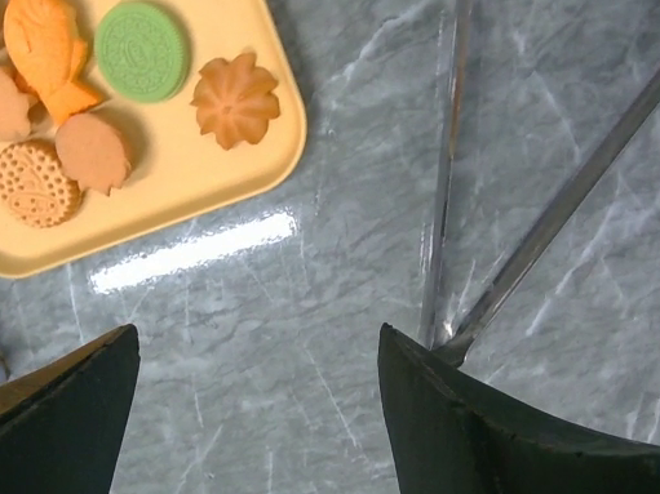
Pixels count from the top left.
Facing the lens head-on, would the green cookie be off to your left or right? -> right
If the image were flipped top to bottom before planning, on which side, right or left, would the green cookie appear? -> left
